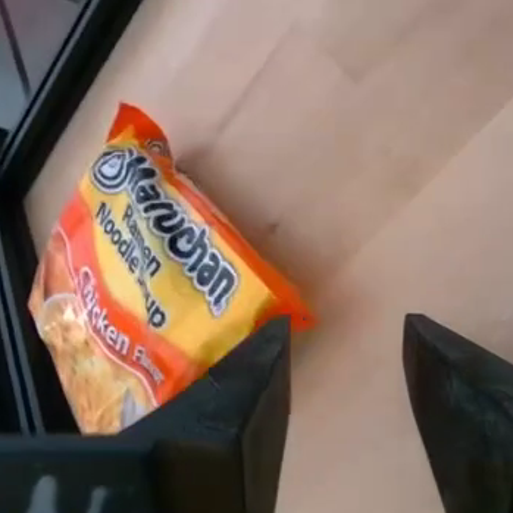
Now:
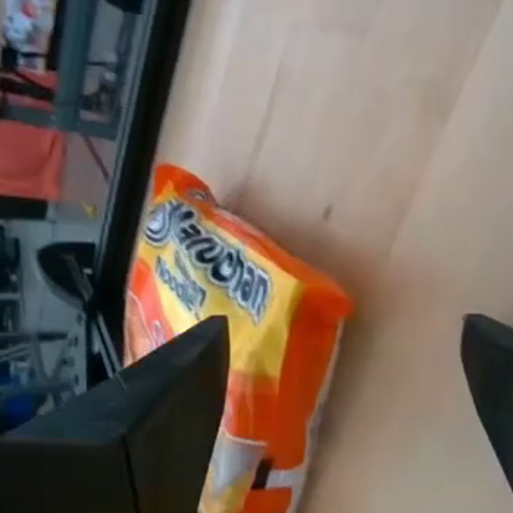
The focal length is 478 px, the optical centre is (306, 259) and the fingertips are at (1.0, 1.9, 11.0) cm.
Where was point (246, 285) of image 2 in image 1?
[206, 270]
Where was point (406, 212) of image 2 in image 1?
[361, 246]
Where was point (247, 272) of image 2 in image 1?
[210, 258]
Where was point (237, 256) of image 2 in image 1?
[200, 236]
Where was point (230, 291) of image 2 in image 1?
[185, 269]
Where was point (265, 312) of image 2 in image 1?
[227, 307]
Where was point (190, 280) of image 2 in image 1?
[141, 243]
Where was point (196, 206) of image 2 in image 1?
[157, 163]
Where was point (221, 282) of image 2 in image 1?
[177, 258]
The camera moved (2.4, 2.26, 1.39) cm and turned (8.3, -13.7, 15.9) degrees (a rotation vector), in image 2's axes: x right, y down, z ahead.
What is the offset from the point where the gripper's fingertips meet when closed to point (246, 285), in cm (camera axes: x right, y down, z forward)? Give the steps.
In image 1: (206, 270)
Lens distortion: small
Corrected for the turn = (206, 270) rotated by (-8.3, 13.7, -15.9) degrees = (336, 350)
Shift in x = 336 - 246 = 90 px
Pixels from centre = 336 - 306 = 30 px
Depth = (focal length * move right - pixels from centre * move ahead) / shift = (478 * 2.4 - 30 * 1.39) / 90 = (1147.2 - 41.7) / 90 = 1105.5 / 90 = 12.3 cm
Right of the camera = (x - centre x) * depth / focal length = (246 - 306) * 12.3 / 478 = -1.5 cm
Down from the camera = (y - centre y) * depth / focal length = (285 - 259) * 12.3 / 478 = 0.7 cm
From the fingertips = (right, down, depth) - fingertips = (-1.5, 0.7, 12.3) - (1.0, 1.9, 11.0) = (-2.5, -1.2, 1.3) cm
Is that point where the fingertips would close? no
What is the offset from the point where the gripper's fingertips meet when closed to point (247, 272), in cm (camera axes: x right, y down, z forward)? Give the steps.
In image 1: (210, 258)
Lens distortion: small
Corrected for the turn = (210, 258) rotated by (-8.3, 13.7, -15.9) degrees = (337, 337)
Shift in x = 337 - 247 = 90 px
Pixels from centre = 337 - 306 = 31 px
Depth = (focal length * move right - pixels from centre * move ahead) / shift = (478 * 2.4 - 31 * 1.39) / 90 = (1147.2 - 43.09) / 90 = 1104.11 / 90 = 12.3 cm
Right of the camera = (x - centre x) * depth / focal length = (247 - 306) * 12.3 / 478 = -1.5 cm
Down from the camera = (y - centre y) * depth / focal length = (272 - 259) * 12.3 / 478 = 0.3 cm
From the fingertips = (right, down, depth) - fingertips = (-1.5, 0.3, 12.3) - (1.0, 1.9, 11.0) = (-2.5, -1.6, 1.3) cm
Is that point where the fingertips would close? no
